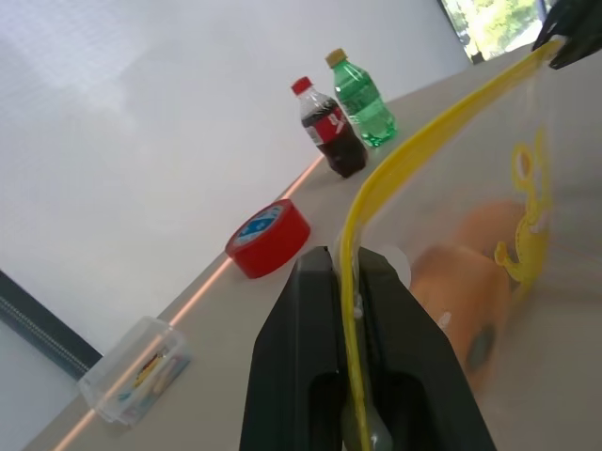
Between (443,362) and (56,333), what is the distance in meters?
0.802

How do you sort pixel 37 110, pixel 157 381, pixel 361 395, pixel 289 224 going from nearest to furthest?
pixel 361 395, pixel 157 381, pixel 289 224, pixel 37 110

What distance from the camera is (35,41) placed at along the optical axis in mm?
623

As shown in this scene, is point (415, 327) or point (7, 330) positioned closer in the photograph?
point (415, 327)

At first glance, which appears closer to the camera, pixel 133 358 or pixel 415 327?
pixel 415 327

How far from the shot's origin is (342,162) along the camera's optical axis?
537 millimetres

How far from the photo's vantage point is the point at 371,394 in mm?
61

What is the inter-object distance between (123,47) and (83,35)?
0.217 ft

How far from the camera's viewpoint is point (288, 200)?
0.489 m

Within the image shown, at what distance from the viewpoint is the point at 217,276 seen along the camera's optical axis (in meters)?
0.563

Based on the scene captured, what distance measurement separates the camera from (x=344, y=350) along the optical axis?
0.207 feet

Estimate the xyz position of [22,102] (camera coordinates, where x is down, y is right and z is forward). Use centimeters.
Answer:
(-21.8, -47.9, 62.8)

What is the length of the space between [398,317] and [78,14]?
81.1 centimetres

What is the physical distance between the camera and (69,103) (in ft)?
2.166

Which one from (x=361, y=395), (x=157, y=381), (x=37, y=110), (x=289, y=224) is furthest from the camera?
(x=37, y=110)

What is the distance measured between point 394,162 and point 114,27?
776 mm

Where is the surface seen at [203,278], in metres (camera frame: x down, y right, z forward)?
(0.080, -0.154, 0.590)

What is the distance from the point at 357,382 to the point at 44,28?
811mm

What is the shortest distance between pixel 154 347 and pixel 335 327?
382 mm

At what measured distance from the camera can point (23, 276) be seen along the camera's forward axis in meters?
0.667

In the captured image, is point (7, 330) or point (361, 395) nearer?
point (361, 395)

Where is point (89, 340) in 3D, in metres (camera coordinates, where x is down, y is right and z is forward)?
(0.223, -0.416, 0.724)

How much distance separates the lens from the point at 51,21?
24.71 inches
